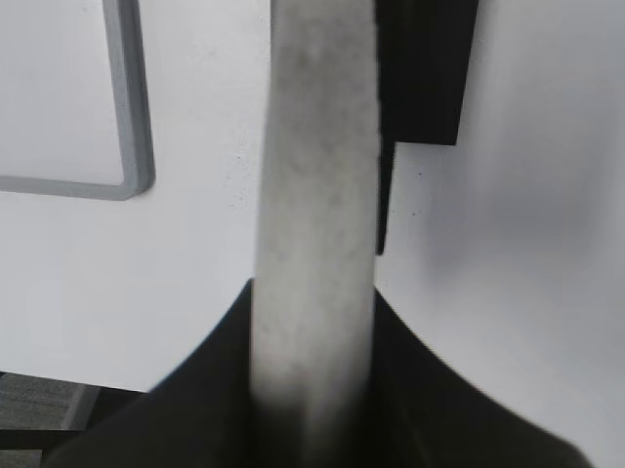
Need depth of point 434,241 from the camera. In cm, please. 22.0 centimeters
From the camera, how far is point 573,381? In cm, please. 23.6 centimeters
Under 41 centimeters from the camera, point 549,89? yes
